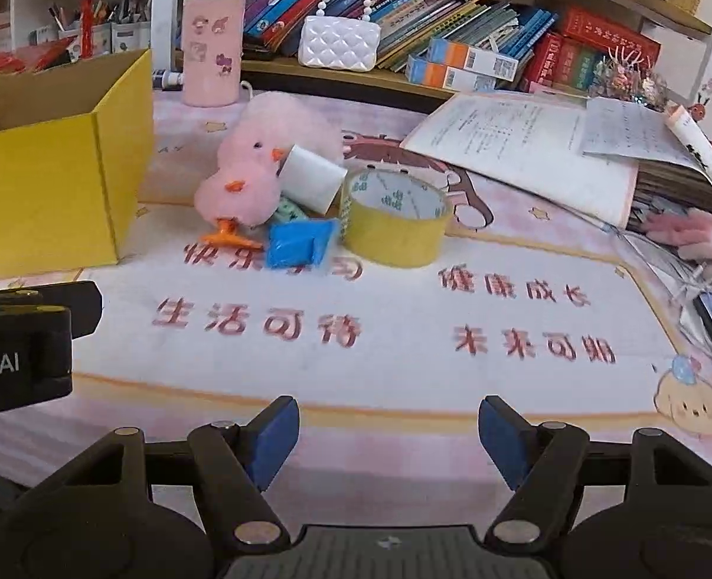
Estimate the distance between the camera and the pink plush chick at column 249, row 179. Approx. 29.1 cm
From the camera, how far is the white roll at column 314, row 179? Approx. 35.4 cm
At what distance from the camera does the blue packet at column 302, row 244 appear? Approx. 31.2 cm
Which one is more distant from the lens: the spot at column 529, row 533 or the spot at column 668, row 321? The spot at column 668, row 321
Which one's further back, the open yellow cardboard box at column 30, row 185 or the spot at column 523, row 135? The spot at column 523, row 135
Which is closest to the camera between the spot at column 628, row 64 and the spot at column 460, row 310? The spot at column 460, row 310
